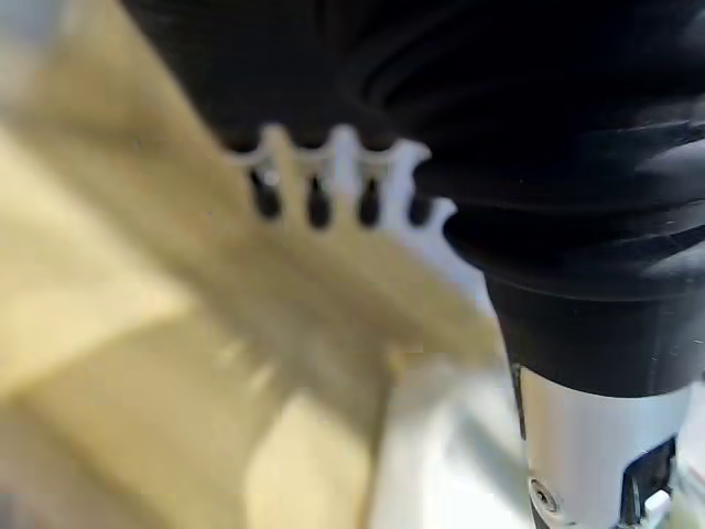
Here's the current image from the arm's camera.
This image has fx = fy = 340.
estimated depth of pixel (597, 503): 0.094 meters.
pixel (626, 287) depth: 0.058 meters.
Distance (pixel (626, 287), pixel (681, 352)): 0.025 meters.
